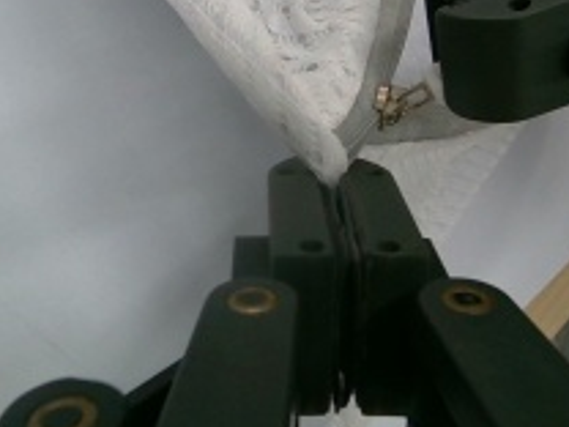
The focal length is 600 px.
| the spot at (x=58, y=56) depth | 12.9 cm |
| the spot at (x=247, y=316) or the spot at (x=184, y=36) in front | The spot at (x=247, y=316) |
| front-most of the spot at (x=179, y=387), the spot at (x=392, y=335) | The spot at (x=179, y=387) |
| depth at the spot at (x=310, y=343) | 8.0 cm |
| 3D distance between the spot at (x=310, y=343) and the spot at (x=425, y=362) | 1.6 cm |
| the spot at (x=425, y=362) depth | 7.2 cm |
| 3D dist the spot at (x=392, y=335) to the spot at (x=179, y=387) | 3.3 cm |
